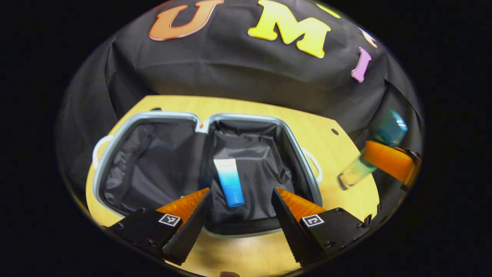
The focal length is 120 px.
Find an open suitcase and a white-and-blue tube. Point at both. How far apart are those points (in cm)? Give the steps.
Open suitcase: pixel (154, 161), depth: about 19.5 cm
White-and-blue tube: pixel (229, 182), depth: about 21.4 cm
Gap in the image plane: about 15.9 cm
Depth gap = 21.4 - 19.5 = 1.9 cm
Straight-line distance = sqrt(gap in the image plane^2 + depth gap^2) = sqrt(15.9^2 + 1.9^2) = 16.0 cm
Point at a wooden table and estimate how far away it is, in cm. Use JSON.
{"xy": [268, 108], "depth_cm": 51.8}
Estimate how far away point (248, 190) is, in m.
0.234
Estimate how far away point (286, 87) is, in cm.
46.4
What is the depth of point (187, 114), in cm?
27.9
